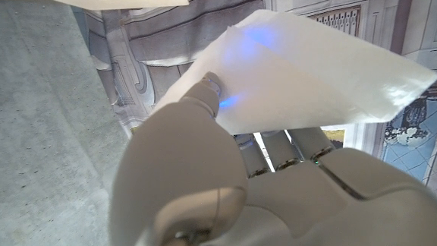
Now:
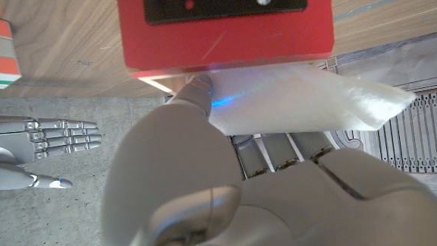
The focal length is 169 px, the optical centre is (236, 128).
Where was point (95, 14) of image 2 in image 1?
out of view
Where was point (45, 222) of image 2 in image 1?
out of view
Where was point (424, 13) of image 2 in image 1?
out of view
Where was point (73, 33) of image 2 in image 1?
out of view
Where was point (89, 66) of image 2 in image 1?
out of view
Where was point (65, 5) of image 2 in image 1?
out of view
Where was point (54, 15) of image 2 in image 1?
out of view
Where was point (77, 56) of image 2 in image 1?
out of view
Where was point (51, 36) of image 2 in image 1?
out of view
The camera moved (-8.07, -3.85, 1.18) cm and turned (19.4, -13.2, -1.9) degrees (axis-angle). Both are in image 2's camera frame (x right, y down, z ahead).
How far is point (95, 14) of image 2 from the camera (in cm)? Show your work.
Same point in image 1: out of view, so can't triangulate
Estimated depth ~ 18.5 cm
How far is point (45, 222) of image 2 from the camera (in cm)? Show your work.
Same point in image 1: out of view, so can't triangulate
Estimated depth ~ 58.2 cm
